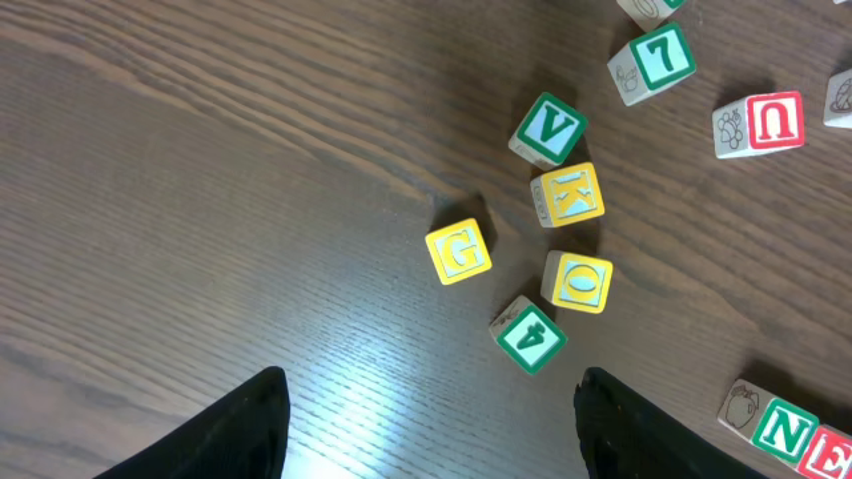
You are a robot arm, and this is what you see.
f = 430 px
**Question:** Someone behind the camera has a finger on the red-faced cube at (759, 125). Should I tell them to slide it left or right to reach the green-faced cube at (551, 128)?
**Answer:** left

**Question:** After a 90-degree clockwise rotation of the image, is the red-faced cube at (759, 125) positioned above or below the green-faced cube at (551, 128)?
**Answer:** below

